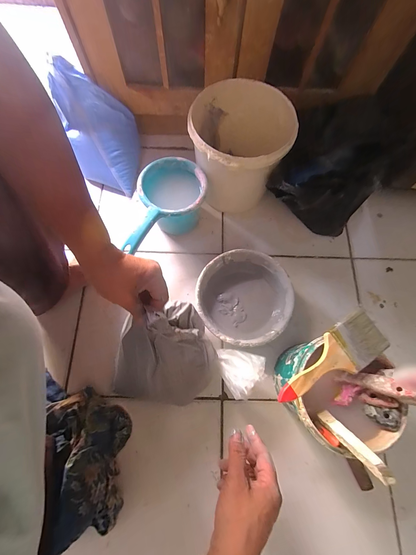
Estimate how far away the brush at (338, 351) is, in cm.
34.6
